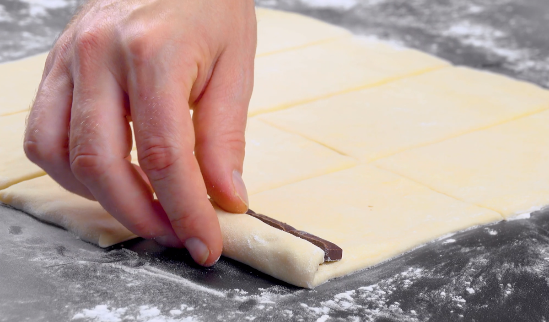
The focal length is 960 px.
[request] Find the distance between the chocolate piece at (310,238) and the camera.
[reply] 0.389 m
[request] How far is the spot at pixel (347,142) from where the picture was taken?
[reply] 0.508 m
[request] 1.3 m — is the spot at pixel (328,123) closer than that to the camera?
[reply] Yep
[request] Looking at this photo, what's the depth of the spot at pixel (160,74)?
[reply] 0.362 m
